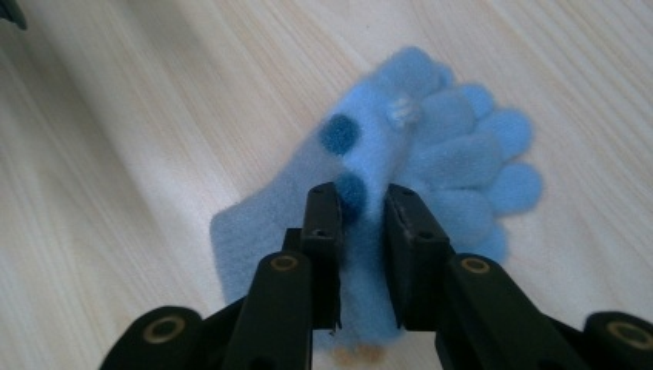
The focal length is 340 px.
distance from the spot at (82, 242) to the small whitish button @ (402, 111) ... 16.0 centimeters
viewer distance to the small whitish button @ (402, 111) ... 9.0 centimeters
depth reading for the spot at (370, 265) ... 8.7 centimeters
the spot at (521, 341) depth value ... 4.7 centimeters
depth reading for the spot at (150, 130) ... 16.2 centimeters
sensor-to-spot at (22, 84) distance ... 17.4 centimeters
straight-line distance the spot at (171, 195) to the spot at (22, 84) ... 10.5 centimeters
distance from camera to the spot at (171, 195) ... 15.6 centimeters
